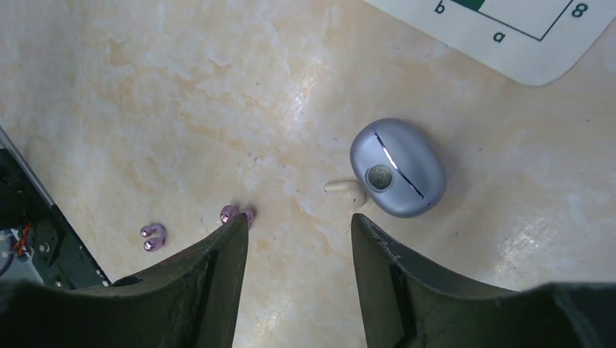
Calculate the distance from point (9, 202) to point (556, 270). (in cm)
That's roughly 61.4cm.
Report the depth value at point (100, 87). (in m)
It's about 0.355m away.
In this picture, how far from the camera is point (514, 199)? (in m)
About 0.180m.
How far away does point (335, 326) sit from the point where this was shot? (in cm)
I'd estimate 24.5cm.
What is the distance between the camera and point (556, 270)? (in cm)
Point (556, 270) sits about 17.5cm away.
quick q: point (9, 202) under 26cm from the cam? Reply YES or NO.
NO
